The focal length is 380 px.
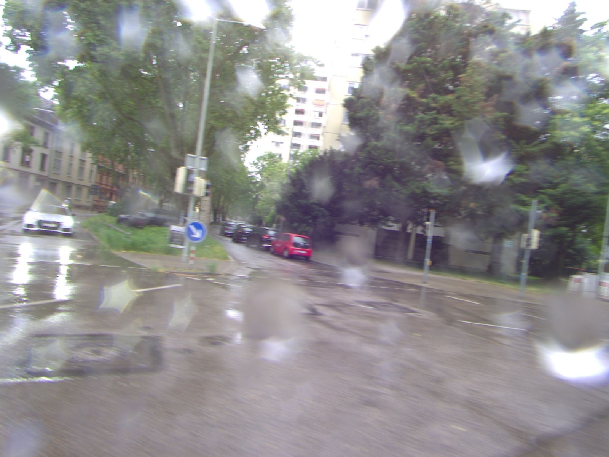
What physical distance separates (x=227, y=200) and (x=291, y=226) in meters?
24.4

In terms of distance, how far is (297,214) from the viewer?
30.4m

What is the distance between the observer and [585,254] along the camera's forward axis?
111ft

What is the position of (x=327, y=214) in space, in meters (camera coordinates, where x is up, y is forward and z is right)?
(1.01, 29.67, 1.85)

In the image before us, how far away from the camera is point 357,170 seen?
24.4 metres

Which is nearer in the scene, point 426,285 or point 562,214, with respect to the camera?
point 426,285

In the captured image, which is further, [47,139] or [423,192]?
[47,139]

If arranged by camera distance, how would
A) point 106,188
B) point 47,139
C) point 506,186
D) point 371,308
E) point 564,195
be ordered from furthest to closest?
point 106,188 → point 47,139 → point 506,186 → point 564,195 → point 371,308

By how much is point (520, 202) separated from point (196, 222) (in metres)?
17.6

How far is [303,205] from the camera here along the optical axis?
2990 cm

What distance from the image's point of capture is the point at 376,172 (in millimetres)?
23937

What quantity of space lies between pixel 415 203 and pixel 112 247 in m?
16.3

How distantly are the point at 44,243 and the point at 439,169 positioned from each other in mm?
19318

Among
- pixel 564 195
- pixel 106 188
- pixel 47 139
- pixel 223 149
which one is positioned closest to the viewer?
pixel 564 195

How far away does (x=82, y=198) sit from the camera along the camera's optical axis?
230 feet

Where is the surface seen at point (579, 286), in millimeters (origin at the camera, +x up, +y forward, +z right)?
(-3060, 19699, 15110)

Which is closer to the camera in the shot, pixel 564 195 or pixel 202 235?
pixel 202 235

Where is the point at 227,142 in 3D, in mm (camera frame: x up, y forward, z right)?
(7312, 33902, -6787)

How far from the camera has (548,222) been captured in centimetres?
2007

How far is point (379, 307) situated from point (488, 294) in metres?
10.3

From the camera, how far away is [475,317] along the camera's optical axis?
9.48m

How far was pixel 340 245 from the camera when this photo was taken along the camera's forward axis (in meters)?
37.3

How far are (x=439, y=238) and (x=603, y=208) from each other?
12.1 metres
